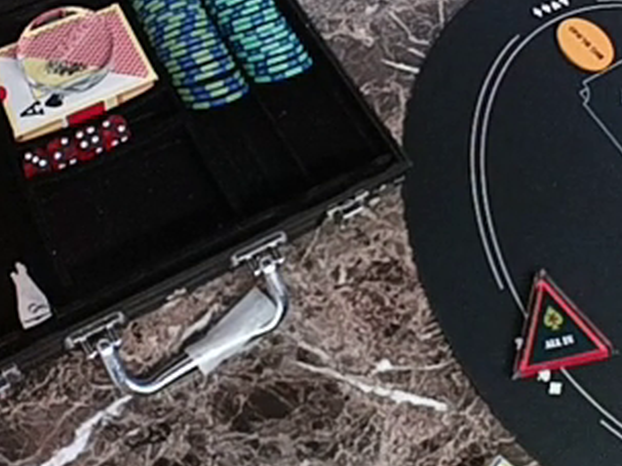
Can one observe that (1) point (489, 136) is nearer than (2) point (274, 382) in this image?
No

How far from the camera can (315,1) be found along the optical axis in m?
0.47

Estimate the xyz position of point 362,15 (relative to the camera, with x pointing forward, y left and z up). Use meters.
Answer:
(0.477, -0.035, 0.152)

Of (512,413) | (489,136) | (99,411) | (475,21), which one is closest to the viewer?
(99,411)

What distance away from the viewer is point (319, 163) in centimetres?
39.9

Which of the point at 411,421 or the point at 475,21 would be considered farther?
the point at 475,21

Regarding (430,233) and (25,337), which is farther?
(430,233)

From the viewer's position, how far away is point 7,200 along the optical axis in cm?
36.9

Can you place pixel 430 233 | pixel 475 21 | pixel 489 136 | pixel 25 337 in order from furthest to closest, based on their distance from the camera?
1. pixel 475 21
2. pixel 489 136
3. pixel 430 233
4. pixel 25 337

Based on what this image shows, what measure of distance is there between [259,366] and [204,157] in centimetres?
11.8

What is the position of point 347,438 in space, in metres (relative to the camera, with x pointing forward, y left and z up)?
(0.361, -0.018, -0.108)

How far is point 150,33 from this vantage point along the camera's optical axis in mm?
407

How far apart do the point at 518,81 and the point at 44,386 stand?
363 millimetres

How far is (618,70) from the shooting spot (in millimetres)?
495

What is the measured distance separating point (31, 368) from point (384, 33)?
1.029ft

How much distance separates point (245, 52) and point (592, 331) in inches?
10.55

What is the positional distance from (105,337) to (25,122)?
0.13 meters

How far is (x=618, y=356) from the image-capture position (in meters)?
0.40

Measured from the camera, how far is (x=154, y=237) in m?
0.38

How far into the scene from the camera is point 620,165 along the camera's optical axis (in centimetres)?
45.7

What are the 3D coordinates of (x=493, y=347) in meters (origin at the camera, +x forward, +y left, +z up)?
(0.391, -0.103, -0.067)

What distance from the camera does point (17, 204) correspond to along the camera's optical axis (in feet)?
1.21

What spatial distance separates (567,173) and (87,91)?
0.31m
